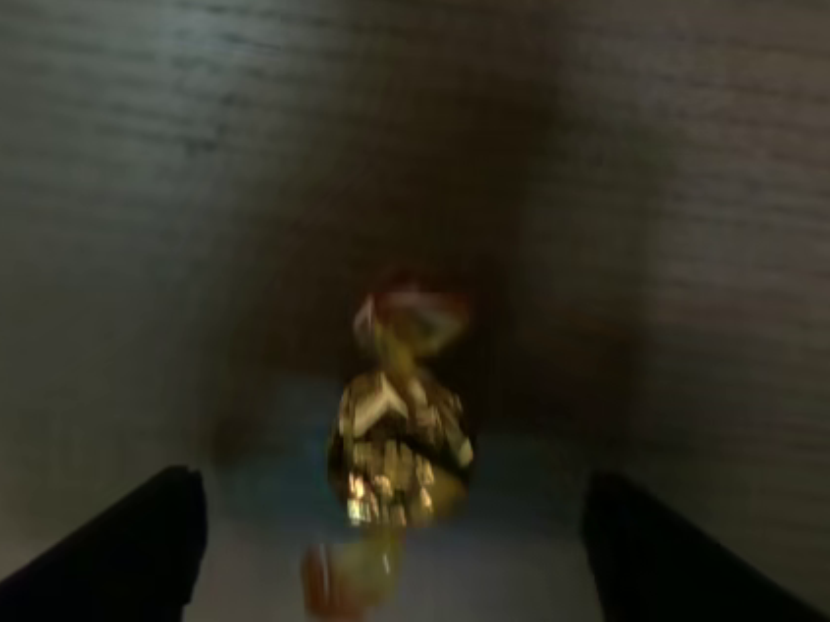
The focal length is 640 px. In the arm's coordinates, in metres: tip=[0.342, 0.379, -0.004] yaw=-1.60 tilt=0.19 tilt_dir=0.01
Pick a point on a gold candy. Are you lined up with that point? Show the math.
Gold candy: pixel (401, 430)
Where the gripper would land: (404, 472)
Offset right in the picture ~ -0.001 m
Offset up in the picture ~ 0.011 m
Picture right, in the arm's axes = (cos(yaw), sin(yaw)) = (cos(-1.60), sin(-1.60)) = (-0.029, -1.000)
Picture up, in the arm's axes = (-sin(yaw), cos(yaw)) = (1.000, -0.029)
Move = offset right * picture right + offset up * picture up = -0.001 * (-0.029, -1.000) + 0.011 * (1.000, -0.029) = (0.011, 0.001) m
New position = tip + move = (0.342, 0.379) + (0.011, 0.001) = (0.353, 0.380) m
Distance to move = sqrt(0.011**2 + 0.001**2) = 0.011 m
Lined up (within 0.02 m)? 0.011 < 0.02, so yes
